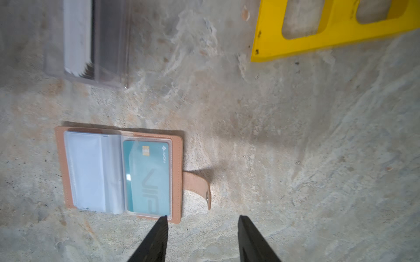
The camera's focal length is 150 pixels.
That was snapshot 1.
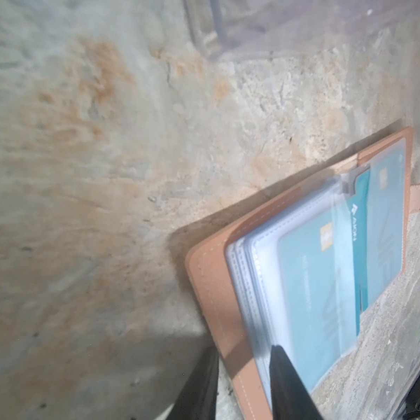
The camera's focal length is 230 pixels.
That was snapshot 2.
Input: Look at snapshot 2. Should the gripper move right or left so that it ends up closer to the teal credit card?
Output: right
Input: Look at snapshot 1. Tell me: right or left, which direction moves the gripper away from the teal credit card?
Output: right
